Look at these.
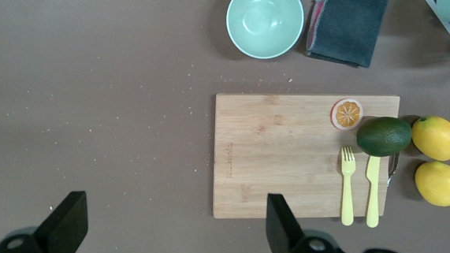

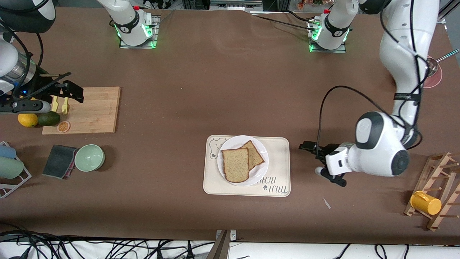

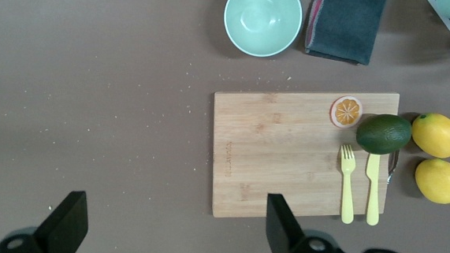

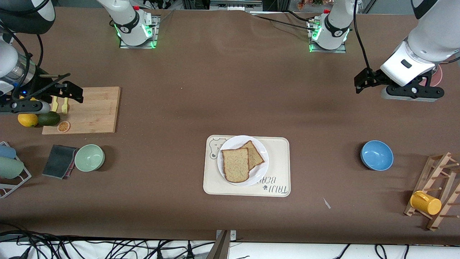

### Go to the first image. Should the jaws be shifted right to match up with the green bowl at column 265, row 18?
Yes

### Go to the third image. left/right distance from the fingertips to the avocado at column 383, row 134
310 mm to the right

